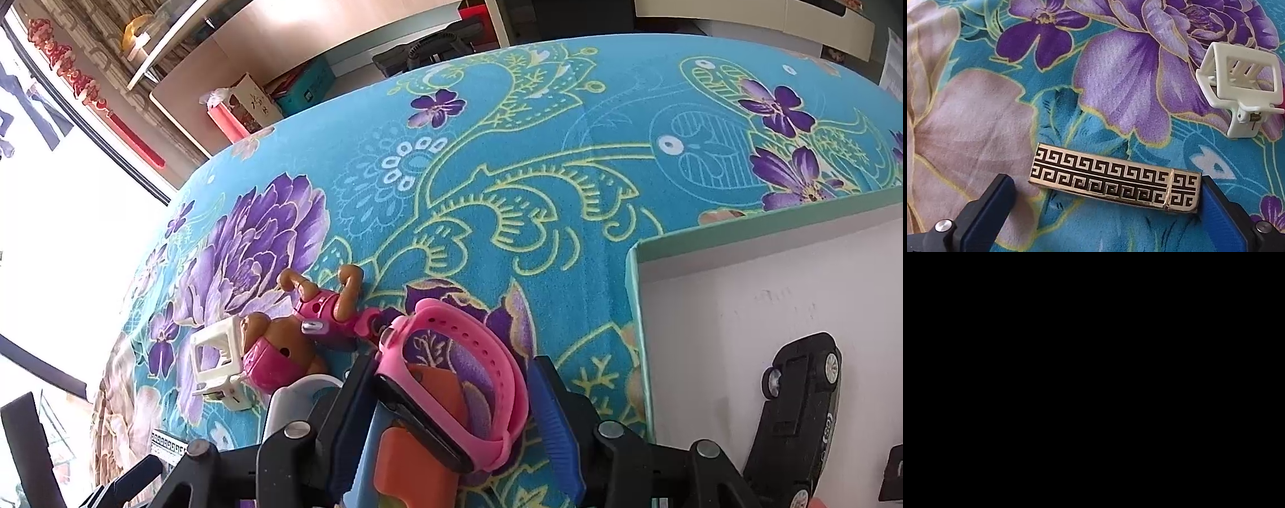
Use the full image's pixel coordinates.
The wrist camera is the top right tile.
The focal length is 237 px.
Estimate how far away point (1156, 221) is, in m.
0.104
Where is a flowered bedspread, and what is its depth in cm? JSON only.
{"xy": [943, 108], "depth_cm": 12.7}
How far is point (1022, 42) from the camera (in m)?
0.150
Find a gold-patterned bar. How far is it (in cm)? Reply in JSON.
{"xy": [1117, 183], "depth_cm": 10.5}
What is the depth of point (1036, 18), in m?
0.159
